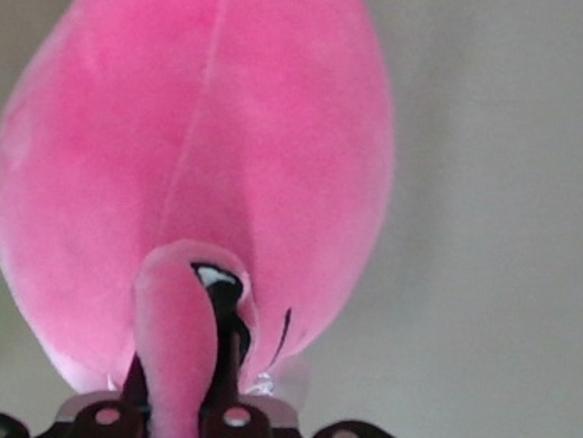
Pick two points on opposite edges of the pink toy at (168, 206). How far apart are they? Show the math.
Physical span ≈ 11.7 cm
Edge pixels: (7, 105), (336, 312)
Span in pixels = √((336 - 7)² + (312 - 105)²) = 389 px
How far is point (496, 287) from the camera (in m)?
0.62
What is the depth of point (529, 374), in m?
0.67
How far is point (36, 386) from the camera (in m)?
0.86
